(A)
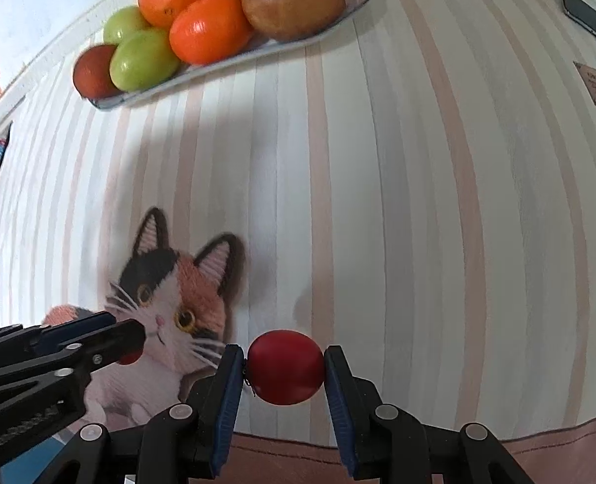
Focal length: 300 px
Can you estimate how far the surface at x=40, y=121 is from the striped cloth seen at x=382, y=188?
469 mm

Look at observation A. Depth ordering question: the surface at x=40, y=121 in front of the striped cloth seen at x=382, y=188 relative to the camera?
no

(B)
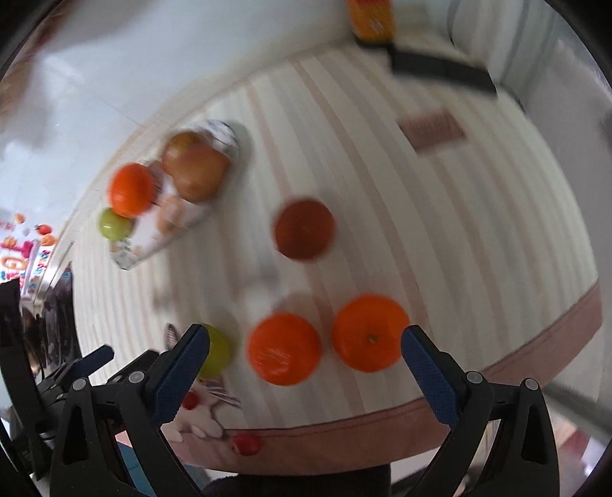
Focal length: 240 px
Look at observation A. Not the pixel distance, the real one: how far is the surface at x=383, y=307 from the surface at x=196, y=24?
214 mm

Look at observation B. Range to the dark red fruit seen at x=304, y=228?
178 mm

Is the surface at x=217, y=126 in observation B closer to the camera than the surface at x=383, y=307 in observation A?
no

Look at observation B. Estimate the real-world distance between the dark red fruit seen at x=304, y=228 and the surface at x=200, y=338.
112 mm

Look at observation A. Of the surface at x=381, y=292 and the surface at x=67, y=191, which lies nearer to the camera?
the surface at x=381, y=292

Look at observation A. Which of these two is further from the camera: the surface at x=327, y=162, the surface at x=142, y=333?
the surface at x=327, y=162

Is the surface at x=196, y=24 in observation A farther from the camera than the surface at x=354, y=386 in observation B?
no

